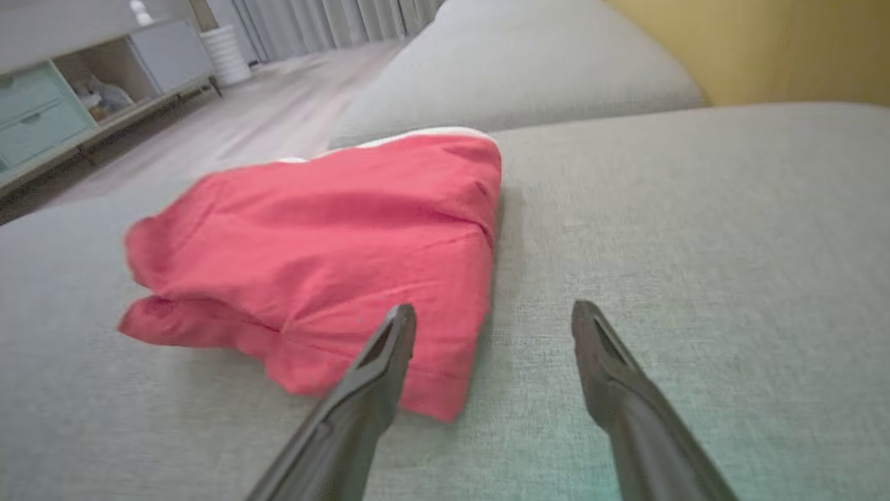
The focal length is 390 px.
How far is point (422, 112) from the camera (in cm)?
54.8
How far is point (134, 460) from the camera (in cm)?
15.9
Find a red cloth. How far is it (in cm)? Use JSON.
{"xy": [289, 247], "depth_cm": 15.9}
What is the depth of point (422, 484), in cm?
13.8
